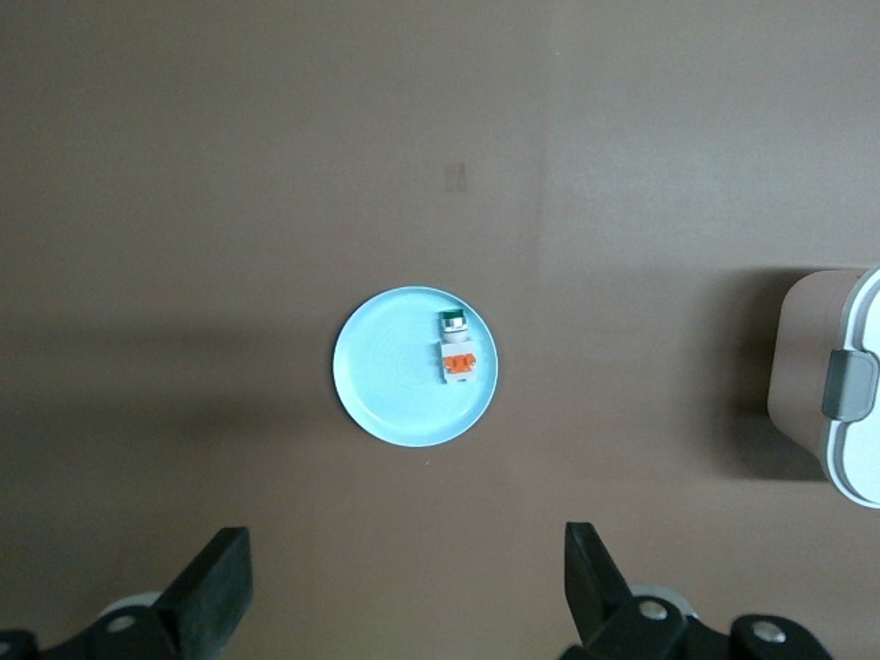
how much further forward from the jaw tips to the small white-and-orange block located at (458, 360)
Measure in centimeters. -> Approximately 42.3cm
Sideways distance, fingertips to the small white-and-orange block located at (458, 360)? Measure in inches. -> Right by 1.0in
